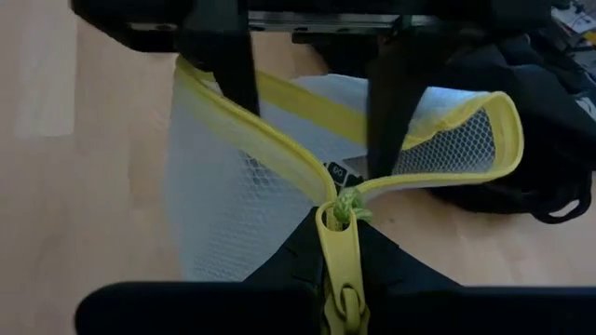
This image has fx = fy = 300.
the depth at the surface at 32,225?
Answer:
About 22.7 cm
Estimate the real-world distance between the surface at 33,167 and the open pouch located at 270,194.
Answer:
About 23.2 cm
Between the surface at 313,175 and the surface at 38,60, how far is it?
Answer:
About 31.4 cm
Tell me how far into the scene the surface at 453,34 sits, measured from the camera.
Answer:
About 12.2 cm
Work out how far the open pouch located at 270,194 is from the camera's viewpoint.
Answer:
About 13.2 cm
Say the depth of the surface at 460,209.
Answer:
About 32.7 cm
